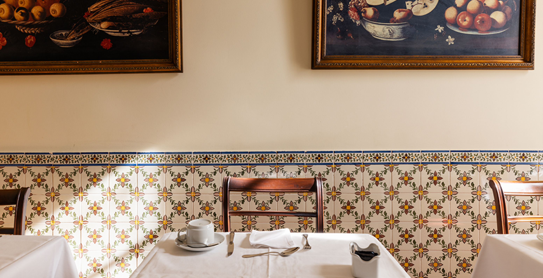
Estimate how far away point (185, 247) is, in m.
0.891
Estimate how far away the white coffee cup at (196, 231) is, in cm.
89.6
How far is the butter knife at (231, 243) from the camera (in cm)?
90.0
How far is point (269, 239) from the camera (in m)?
0.931
